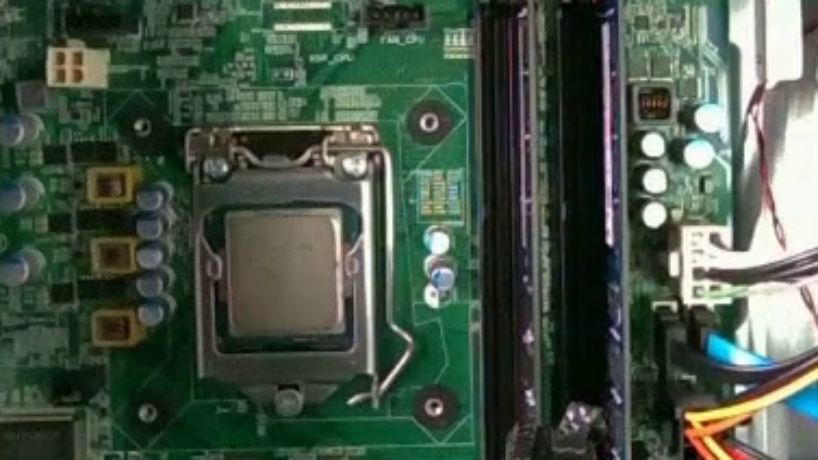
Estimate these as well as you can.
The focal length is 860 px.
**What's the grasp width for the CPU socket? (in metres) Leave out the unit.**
0.048

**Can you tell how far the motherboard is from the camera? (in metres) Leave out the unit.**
0.219

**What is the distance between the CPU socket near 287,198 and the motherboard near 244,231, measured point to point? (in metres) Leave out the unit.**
0.014

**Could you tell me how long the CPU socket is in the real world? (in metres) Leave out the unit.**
0.070

